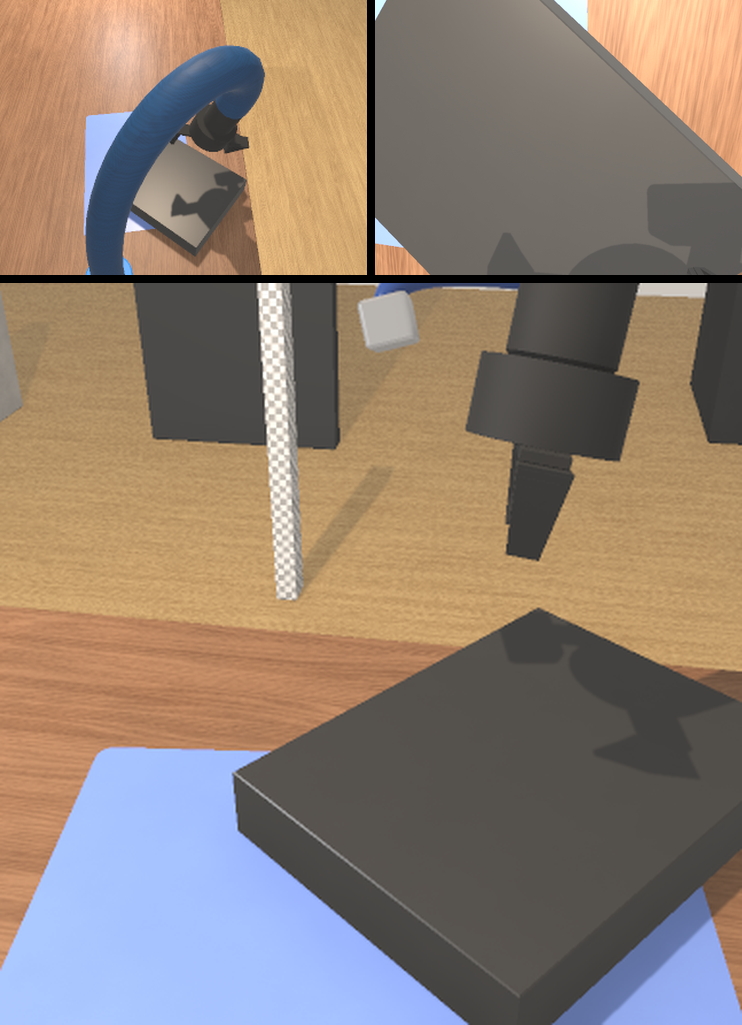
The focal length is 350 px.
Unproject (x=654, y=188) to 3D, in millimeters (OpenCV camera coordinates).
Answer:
(51, 28, 191)

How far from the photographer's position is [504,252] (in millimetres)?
229

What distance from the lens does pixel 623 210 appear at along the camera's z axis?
0.199 metres

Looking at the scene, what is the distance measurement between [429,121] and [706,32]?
175mm

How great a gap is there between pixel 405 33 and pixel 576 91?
0.365ft

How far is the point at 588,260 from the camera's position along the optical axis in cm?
21.3

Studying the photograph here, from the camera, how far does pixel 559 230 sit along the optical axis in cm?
21.4

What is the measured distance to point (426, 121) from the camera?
0.728 ft

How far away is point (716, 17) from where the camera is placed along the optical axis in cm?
20.2

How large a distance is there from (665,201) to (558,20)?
0.111m

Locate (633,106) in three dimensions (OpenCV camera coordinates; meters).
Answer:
(0.038, -0.016, 0.184)

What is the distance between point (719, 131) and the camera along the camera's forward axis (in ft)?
0.709

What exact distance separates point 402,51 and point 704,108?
187 millimetres

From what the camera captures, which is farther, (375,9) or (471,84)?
(375,9)

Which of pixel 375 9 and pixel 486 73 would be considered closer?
pixel 486 73

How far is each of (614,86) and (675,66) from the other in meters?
0.053

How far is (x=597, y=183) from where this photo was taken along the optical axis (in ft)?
0.656

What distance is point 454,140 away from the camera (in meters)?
0.220

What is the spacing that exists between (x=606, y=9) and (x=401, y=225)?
202 millimetres

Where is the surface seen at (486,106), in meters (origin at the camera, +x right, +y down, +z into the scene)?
(-0.042, -0.018, 0.207)
